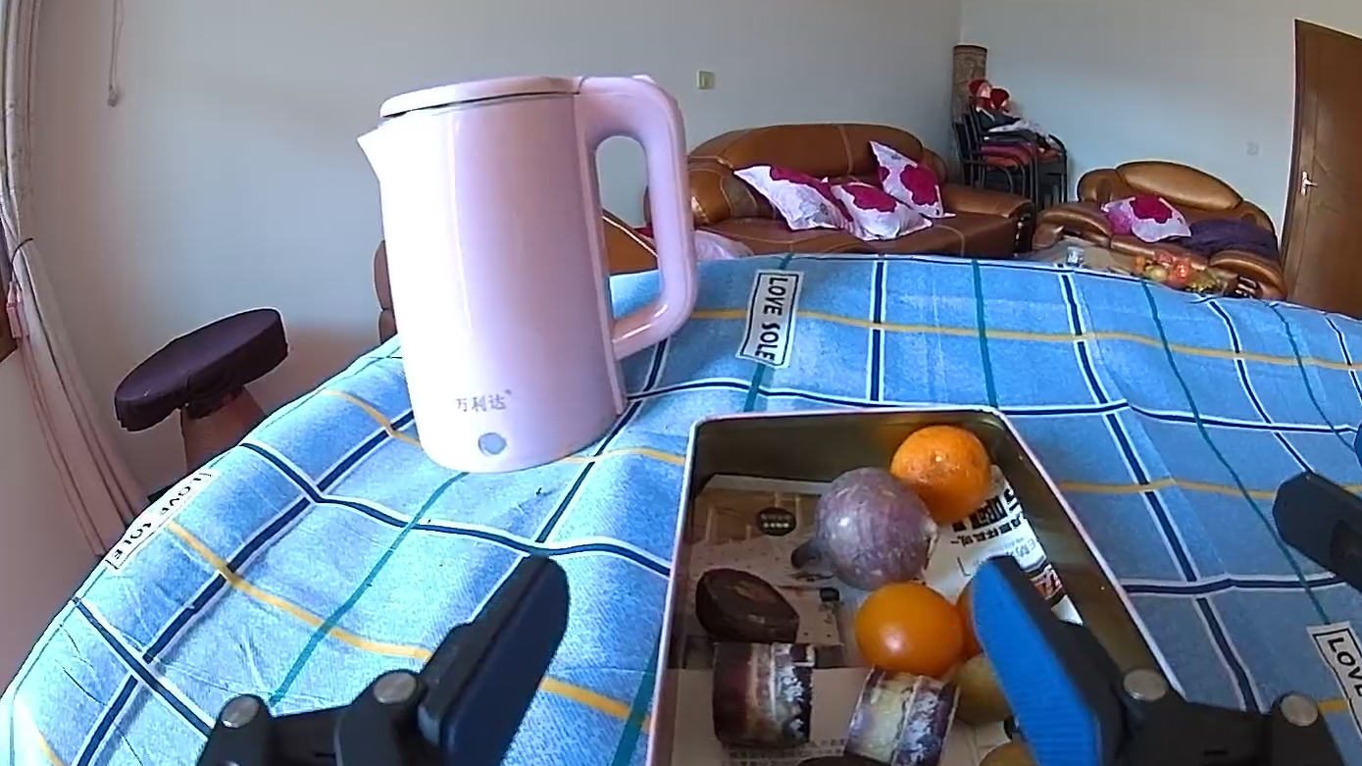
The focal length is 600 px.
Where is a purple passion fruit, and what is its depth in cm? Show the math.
Position in the image: (874, 528)
Edges: (816, 506), (928, 554)
Apparent size = √((928 - 816)² + (554 - 506)²) = 122 px
Real size ≈ 4.7 cm
Depth = focal length · real size / apparent size = 600 · 4.7 / 122 = 23.1 cm
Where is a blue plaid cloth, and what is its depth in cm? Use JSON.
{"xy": [982, 361], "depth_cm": 39.6}
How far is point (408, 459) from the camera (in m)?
0.32
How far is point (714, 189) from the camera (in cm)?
231.8
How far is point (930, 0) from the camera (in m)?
3.43
